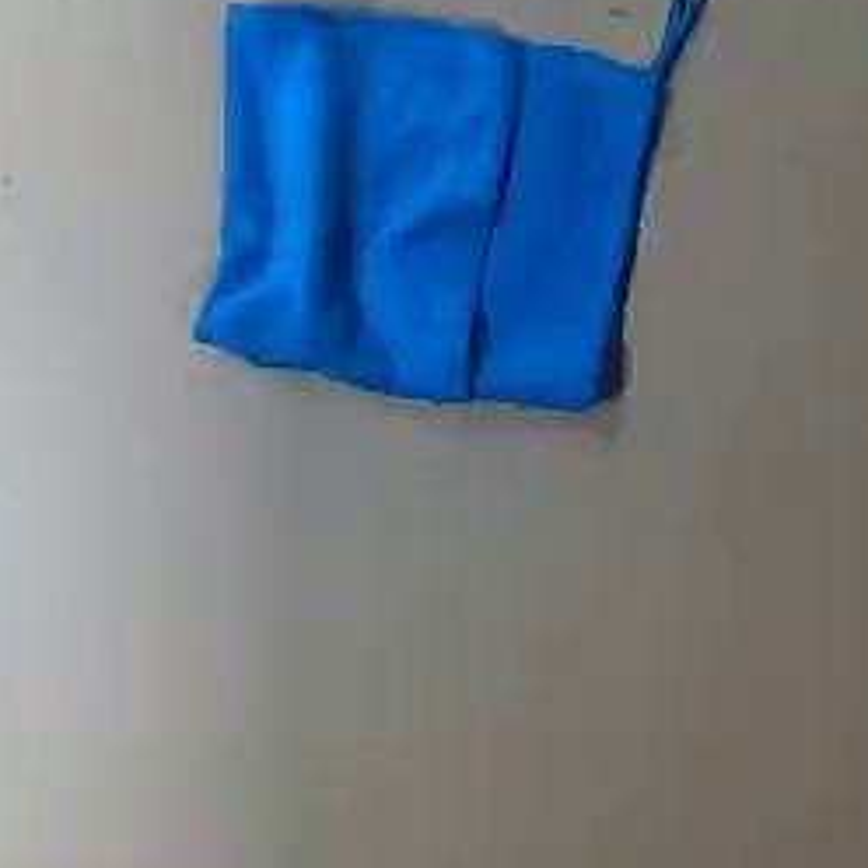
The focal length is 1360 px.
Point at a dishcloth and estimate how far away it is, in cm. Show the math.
Location: (439, 204)
Endpoints: (221, 148), (646, 189)
Span in pixels = √((646 - 221)² + (189 - 148)²) = 427 px
Physical span ≈ 17.4 cm
Depth = focal length × physical span / span in pixels = 1360 × 17.4 / 427 = 55.4 cm
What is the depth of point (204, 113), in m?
0.556
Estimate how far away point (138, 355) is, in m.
0.574
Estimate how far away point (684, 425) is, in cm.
57.2
